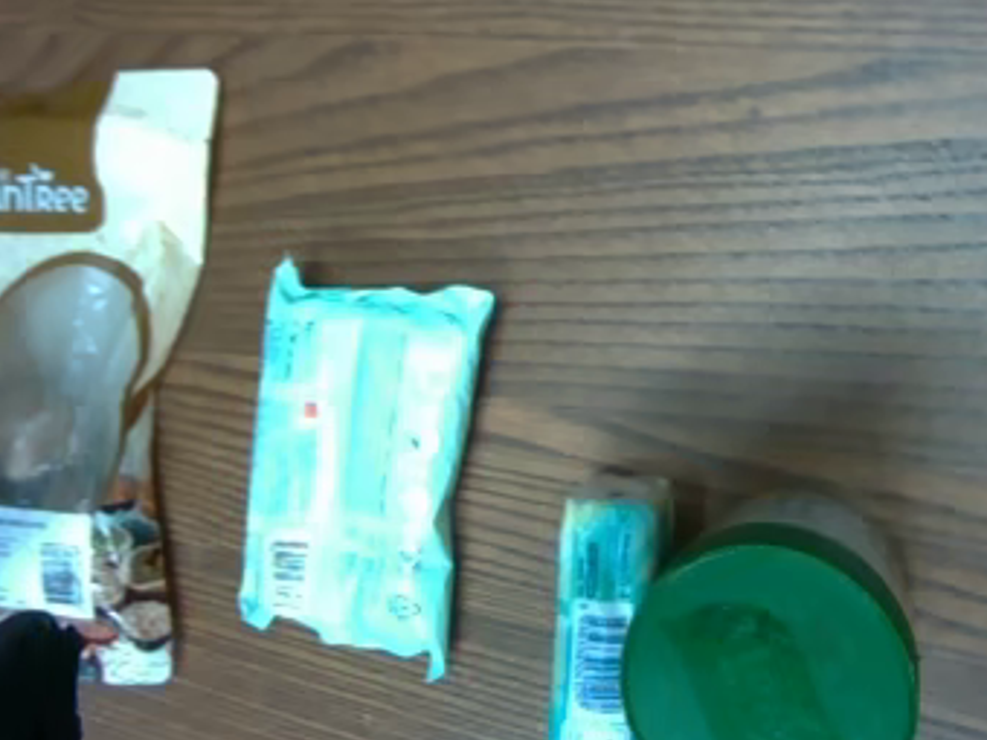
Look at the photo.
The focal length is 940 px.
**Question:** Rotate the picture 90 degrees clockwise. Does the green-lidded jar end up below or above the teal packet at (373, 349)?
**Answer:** Below

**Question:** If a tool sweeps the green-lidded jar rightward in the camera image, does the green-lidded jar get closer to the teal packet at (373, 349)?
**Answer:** No

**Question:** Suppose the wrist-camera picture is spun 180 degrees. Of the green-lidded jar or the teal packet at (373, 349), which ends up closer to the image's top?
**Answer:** The green-lidded jar

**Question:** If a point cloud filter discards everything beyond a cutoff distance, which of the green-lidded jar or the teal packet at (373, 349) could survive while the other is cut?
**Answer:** The green-lidded jar

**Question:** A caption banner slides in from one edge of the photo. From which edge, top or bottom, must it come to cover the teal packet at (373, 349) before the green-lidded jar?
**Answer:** Top

